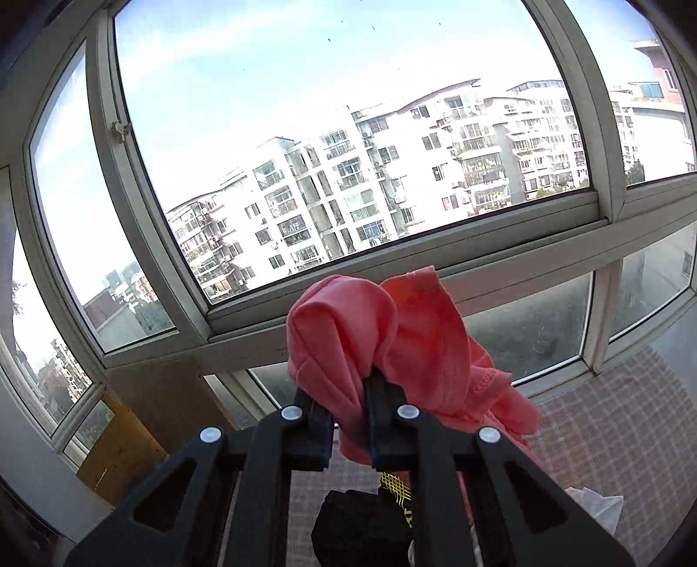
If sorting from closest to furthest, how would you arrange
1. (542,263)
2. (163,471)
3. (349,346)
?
(163,471), (349,346), (542,263)

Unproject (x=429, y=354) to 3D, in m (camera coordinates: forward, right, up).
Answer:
(0.115, 0.037, -0.029)

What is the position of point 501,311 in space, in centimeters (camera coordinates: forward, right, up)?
(47.2, 30.9, -4.1)

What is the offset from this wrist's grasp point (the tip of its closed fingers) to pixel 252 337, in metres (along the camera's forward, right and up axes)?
(0.344, -0.177, -0.050)

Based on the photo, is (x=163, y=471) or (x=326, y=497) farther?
(x=326, y=497)

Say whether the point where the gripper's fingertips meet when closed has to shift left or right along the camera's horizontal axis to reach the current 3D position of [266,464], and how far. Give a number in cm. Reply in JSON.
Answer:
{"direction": "left", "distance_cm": 2.2}

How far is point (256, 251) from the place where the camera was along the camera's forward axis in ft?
1.579

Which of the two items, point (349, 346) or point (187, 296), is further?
point (187, 296)

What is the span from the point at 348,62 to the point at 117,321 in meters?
0.902

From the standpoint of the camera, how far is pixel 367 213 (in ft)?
1.406

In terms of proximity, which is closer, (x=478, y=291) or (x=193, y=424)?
(x=478, y=291)

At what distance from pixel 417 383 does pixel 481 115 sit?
1.422 feet

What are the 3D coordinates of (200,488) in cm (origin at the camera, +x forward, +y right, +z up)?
(4.4, -3.5, -4.7)

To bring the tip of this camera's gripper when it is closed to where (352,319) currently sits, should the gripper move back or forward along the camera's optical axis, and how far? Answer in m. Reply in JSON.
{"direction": "back", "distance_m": 0.033}

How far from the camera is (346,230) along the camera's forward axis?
17.56 inches

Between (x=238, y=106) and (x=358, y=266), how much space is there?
35.7cm

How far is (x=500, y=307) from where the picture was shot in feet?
1.533

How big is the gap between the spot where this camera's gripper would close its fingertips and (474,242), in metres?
0.346

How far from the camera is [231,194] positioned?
433 millimetres

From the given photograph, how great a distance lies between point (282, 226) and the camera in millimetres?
455

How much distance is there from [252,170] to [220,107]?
0.476ft

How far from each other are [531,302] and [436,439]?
0.525m

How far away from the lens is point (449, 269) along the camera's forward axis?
39.1 centimetres

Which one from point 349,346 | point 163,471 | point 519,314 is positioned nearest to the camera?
point 163,471

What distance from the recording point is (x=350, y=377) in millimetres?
90

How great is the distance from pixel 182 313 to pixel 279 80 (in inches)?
18.83

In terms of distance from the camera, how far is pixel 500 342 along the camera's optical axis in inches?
20.08
